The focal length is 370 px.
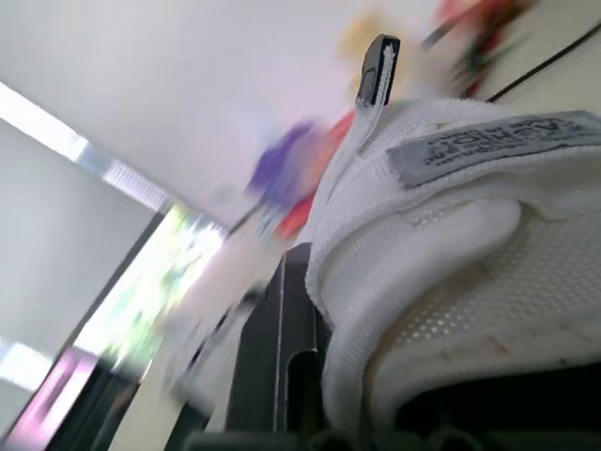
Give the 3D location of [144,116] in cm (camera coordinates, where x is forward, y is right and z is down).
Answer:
(95.3, -41.4, -29.0)

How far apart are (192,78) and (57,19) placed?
325 mm

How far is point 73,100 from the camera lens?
3.205ft

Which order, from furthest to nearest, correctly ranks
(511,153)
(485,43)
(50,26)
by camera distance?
(50,26) > (485,43) > (511,153)

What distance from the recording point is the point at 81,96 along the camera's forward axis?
958 mm

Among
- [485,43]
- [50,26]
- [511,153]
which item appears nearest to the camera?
[511,153]

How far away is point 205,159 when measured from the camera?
1023mm

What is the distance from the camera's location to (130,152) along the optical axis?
1079 millimetres

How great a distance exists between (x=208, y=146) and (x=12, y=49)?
52.5 centimetres

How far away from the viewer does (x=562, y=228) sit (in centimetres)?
5.9

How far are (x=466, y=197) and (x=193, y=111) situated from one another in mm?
937

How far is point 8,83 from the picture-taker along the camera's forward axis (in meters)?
0.986

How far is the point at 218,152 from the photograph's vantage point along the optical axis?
0.990 m

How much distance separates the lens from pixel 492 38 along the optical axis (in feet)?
1.300

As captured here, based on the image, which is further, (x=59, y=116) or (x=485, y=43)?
(x=59, y=116)

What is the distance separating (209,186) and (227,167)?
116mm

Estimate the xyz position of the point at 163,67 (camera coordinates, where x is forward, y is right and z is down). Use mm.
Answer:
(833, -317, -366)

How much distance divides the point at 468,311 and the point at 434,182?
0.022 m

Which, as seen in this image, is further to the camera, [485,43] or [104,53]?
[104,53]

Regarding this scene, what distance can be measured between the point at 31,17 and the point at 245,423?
1103 mm

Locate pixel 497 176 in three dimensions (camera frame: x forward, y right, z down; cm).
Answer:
(5.7, 3.0, -0.8)

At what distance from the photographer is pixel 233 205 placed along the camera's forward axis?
3.789 ft

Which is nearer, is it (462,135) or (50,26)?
(462,135)
